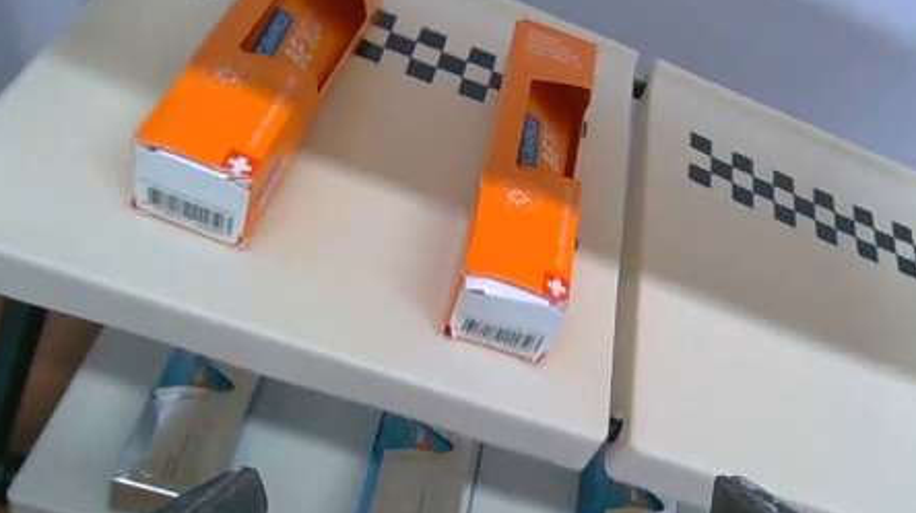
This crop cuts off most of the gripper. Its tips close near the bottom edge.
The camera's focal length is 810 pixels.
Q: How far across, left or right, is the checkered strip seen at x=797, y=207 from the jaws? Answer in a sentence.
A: Relative to the jaws, the side-to-side position of the checkered strip seen at x=797, y=207 is 14.4 cm right.
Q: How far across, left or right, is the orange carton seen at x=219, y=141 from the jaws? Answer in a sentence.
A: Relative to the jaws, the side-to-side position of the orange carton seen at x=219, y=141 is 8.6 cm left.
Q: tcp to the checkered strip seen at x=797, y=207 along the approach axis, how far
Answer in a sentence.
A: Along the gripper's pointing direction, the checkered strip seen at x=797, y=207 lies ahead of the fingertips by 24.2 cm.
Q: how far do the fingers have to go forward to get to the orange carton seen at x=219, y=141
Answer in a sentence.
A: The gripper's remaining advance to be level with the orange carton seen at x=219, y=141 is 13.3 cm.
